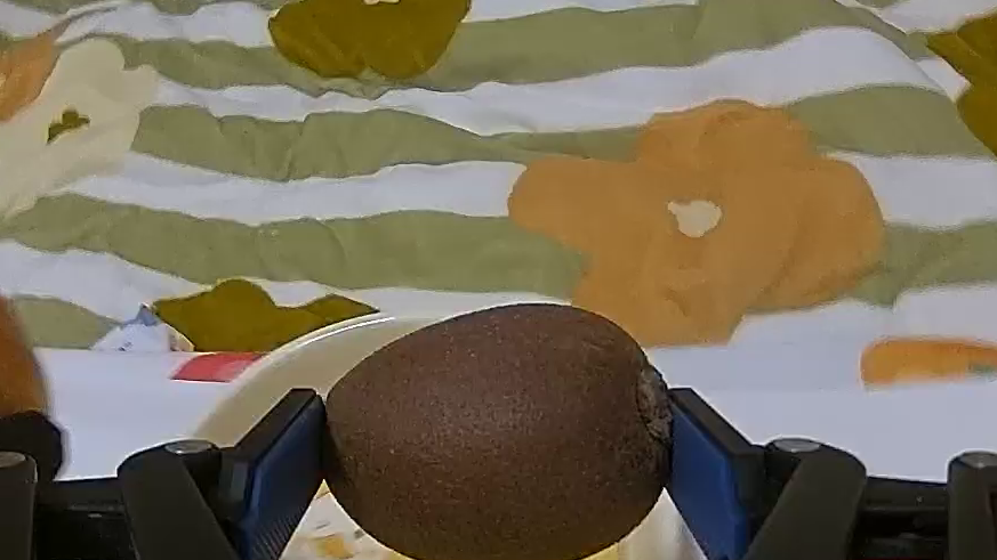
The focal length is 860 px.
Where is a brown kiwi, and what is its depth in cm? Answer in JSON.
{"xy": [506, 437], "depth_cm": 11.9}
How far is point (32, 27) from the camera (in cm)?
115.5
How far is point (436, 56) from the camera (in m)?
0.829
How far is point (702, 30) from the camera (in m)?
0.737
